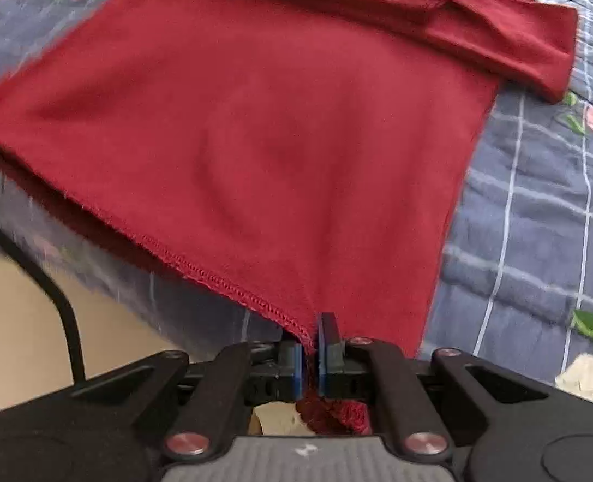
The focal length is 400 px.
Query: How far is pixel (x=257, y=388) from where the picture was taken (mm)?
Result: ~91 millimetres
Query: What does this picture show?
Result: A black robotic gripper is pinching the corner of a red piece of cloth that lies over a blue-grey fabric with white lines.
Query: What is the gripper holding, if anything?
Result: The corner of a red cloth
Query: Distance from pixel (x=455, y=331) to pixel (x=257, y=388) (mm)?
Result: ~163 millimetres
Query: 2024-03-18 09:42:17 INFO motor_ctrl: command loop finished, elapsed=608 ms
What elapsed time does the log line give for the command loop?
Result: The log line gives an elapsed time of 608 ms.
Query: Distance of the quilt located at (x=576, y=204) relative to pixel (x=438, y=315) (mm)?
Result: ~148 millimetres
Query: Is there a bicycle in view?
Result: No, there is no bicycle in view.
